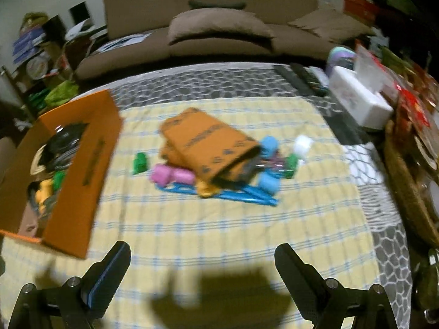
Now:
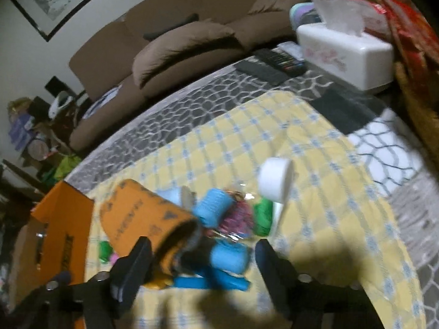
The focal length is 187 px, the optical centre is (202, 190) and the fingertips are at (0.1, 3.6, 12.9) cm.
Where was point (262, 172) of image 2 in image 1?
[297, 140]
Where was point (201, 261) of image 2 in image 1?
[246, 181]
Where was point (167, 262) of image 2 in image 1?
[236, 171]
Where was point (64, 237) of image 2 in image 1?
[98, 141]
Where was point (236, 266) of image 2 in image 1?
[273, 188]
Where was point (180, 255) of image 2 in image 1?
[247, 168]
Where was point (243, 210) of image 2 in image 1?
[280, 157]
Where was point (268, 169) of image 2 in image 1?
[301, 140]
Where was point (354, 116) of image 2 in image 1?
[349, 137]
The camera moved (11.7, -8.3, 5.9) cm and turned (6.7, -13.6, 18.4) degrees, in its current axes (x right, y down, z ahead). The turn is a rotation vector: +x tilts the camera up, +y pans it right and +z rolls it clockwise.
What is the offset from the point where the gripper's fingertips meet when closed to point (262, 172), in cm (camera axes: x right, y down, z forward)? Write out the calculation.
In image 1: (297, 140)
Lens distortion: too large to triangulate
Estimated depth ~ 16.2 cm
Right of the camera ~ 5.4 cm
Down from the camera ~ -1.6 cm
From the fingertips = (right, down, depth) - fingertips = (5.4, -1.6, 16.2) - (0.1, 3.6, 12.9) = (5.3, -5.2, 3.3) cm
Between the fingers? no
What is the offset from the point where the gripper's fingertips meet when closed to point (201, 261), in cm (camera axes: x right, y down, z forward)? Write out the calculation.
In image 1: (246, 181)
Lens distortion: small
Without the rotation = (246, 181) rotated by (-6.7, 13.6, -18.4) degrees = (293, 181)
Disparity in x = 293 - 201 = 92 px
Pixels from centre = 293 - 202 = 91 px
Depth = (focal length * move right - pixels from centre * move ahead) / disparity = (187 * 11.7 - 91 * 5.9) / 92 = (2187.9 - 536.9) / 92 = 1651 / 92 = 17.9 cm
Right of the camera ~ -0.1 cm
Down from the camera ~ 7.2 cm
From the fingertips = (right, down, depth) - fingertips = (-0.1, 7.2, 17.9) - (0.1, 3.6, 12.9) = (-0.2, 3.6, 5.0) cm
Between the fingers? no
